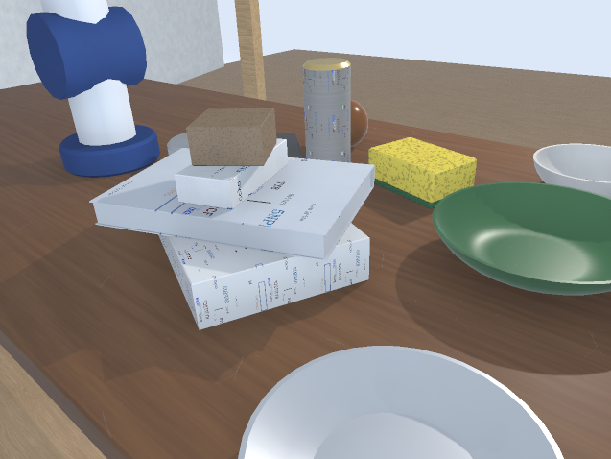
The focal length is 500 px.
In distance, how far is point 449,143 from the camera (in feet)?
2.32

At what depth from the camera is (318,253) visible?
0.36 metres

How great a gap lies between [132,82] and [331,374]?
1.705ft

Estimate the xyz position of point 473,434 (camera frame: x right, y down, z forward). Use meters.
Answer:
(0.089, 0.108, 0.263)

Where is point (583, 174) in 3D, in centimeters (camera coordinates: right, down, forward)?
(31.4, -6.2, 57.0)

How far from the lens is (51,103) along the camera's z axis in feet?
3.39

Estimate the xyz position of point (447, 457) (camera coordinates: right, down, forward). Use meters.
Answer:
(0.073, 0.117, 0.256)

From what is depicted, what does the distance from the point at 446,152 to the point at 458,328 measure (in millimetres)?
261

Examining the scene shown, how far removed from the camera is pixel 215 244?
0.39 metres

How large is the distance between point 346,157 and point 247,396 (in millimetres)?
350

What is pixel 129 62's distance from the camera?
0.63m

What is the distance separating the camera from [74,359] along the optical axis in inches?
13.34

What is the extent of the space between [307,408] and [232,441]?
4.5 cm

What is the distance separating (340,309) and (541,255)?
18.4cm

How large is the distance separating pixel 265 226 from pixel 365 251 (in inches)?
3.33

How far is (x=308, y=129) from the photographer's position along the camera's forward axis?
1.888 feet

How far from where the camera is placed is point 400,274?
16.41 inches

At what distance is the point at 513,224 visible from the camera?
1.543ft
